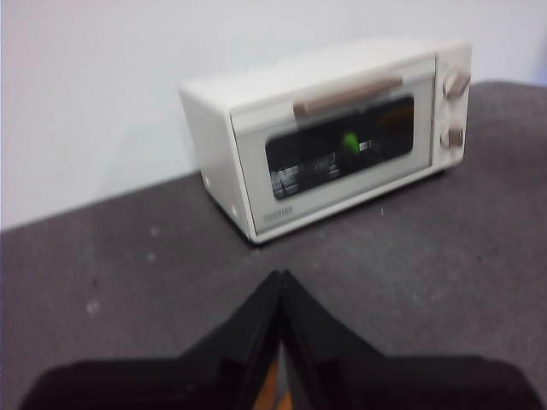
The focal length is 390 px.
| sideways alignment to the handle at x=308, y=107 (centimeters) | 3 right |
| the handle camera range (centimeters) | 43 |
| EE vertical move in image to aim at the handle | up |
